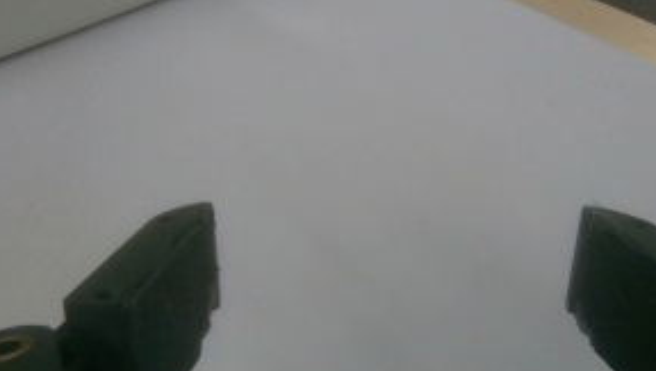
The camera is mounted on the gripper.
The estimated depth of point (440, 219) from the camera is 241 mm.
The camera sees point (142, 303) at a depth of 69 mm.
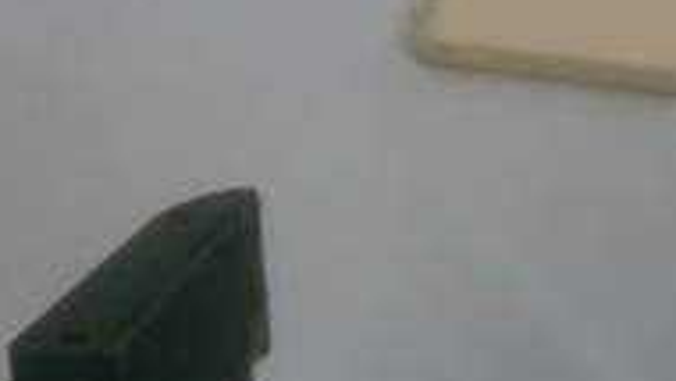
The estimated depth of point (510, 179) from the camera is 214 mm.
The camera sees point (343, 169) at a depth of 226 mm.
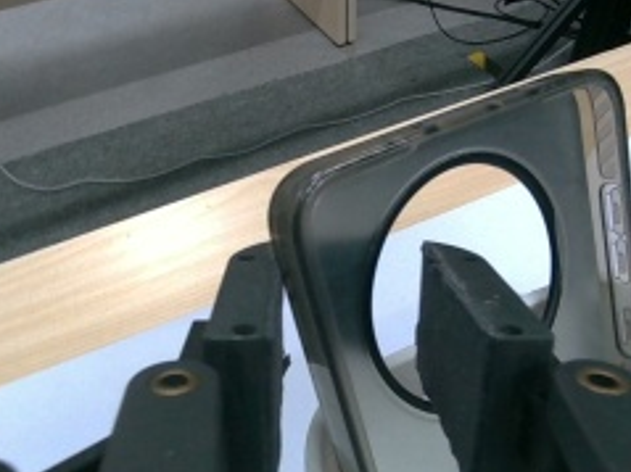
The estimated depth of point (611, 344) from the camera is 131 mm.
The camera sees point (304, 127) at a depth of 1470 mm.
